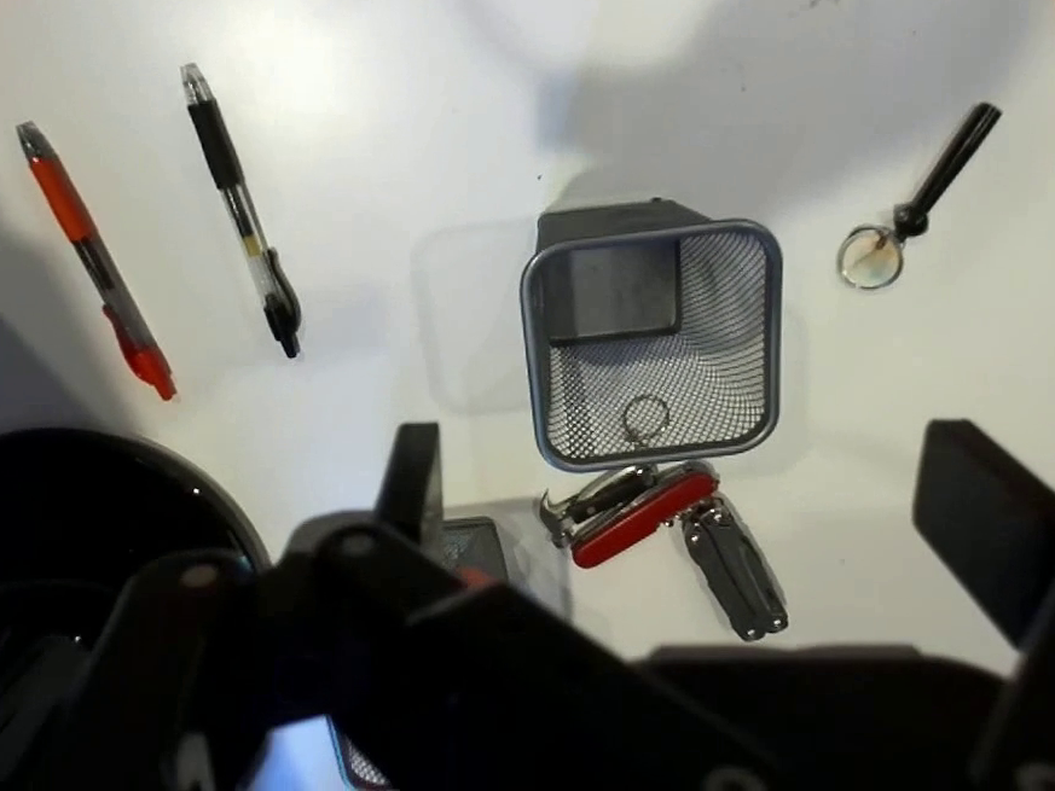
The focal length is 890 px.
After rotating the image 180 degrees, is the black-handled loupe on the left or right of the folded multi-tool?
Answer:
left
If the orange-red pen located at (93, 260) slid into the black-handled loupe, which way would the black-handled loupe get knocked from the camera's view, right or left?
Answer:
right
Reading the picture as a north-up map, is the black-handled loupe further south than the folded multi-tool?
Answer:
no
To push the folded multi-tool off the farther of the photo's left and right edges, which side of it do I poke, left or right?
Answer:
right
